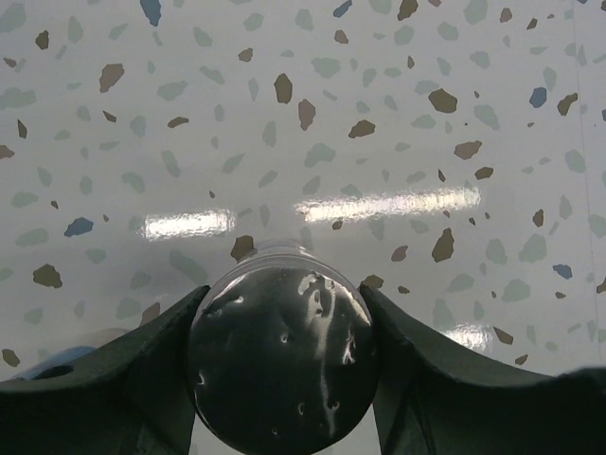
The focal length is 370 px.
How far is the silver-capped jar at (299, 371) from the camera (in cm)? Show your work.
Real size ≈ 5.6 cm
Endpoints: (203, 299), (361, 417)
Apparent size = √((361 - 203)² + (417 - 299)²) = 197 px
Depth = focal length · real size / apparent size = 370 · 5.6 / 197 = 10.5 cm
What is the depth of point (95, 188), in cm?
24.5
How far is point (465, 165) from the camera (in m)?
0.261
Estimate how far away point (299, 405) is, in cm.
10.3
